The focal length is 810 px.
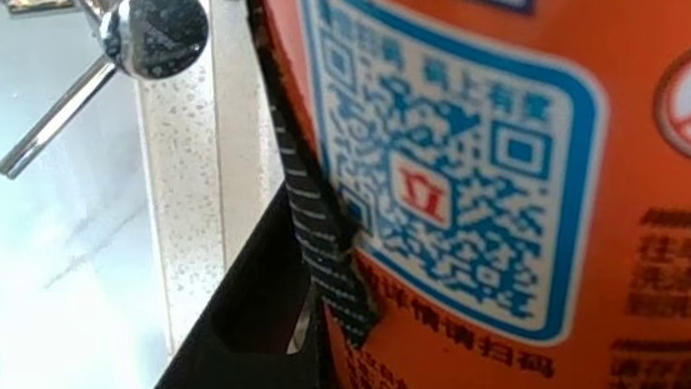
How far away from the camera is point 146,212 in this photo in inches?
22.91

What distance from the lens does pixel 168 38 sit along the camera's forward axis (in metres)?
0.356

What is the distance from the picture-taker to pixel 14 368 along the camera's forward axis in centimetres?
60.9

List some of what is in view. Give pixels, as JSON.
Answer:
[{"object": "orange detergent bottle", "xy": [666, 69]}]

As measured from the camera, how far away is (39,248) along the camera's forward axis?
0.562 meters

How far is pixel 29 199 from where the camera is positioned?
0.539 metres

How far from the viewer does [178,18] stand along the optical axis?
14.00 inches
